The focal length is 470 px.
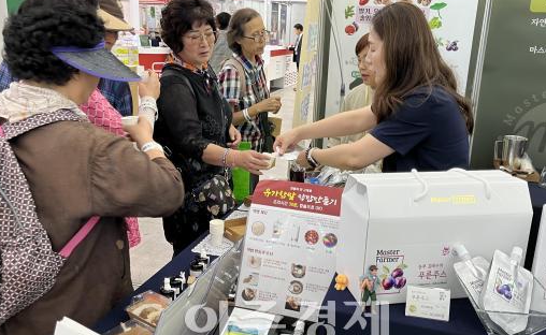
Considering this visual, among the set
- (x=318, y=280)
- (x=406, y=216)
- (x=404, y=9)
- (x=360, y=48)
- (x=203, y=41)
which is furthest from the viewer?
(x=360, y=48)

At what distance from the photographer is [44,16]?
3.68 feet

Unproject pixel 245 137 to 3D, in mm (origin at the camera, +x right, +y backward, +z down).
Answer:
(-174, -3042, -190)

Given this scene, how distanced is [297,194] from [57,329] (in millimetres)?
685

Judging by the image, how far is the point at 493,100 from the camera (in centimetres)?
307

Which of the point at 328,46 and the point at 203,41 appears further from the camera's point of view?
the point at 328,46

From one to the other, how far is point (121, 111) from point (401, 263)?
66.8 inches

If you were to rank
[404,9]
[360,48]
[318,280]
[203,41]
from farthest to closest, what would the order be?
1. [360,48]
2. [203,41]
3. [404,9]
4. [318,280]

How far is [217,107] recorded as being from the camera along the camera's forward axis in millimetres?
2102

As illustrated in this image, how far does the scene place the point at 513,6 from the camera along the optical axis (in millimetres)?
2889

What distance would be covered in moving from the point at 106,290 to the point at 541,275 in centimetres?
110

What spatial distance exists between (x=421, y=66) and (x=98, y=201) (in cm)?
111

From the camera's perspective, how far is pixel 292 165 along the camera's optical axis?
1922 millimetres

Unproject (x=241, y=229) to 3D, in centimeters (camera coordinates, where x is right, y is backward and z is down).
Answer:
(-12, -180, 24)

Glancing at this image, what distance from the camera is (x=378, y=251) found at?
99cm

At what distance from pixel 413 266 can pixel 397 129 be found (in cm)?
66

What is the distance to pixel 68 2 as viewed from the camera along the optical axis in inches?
45.1

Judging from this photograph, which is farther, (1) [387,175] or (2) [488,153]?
(2) [488,153]

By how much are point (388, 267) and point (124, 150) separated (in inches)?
26.1

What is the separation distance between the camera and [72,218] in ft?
3.71

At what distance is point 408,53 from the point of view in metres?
1.59

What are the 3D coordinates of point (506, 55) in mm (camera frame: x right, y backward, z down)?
(1502, -2975, -722)
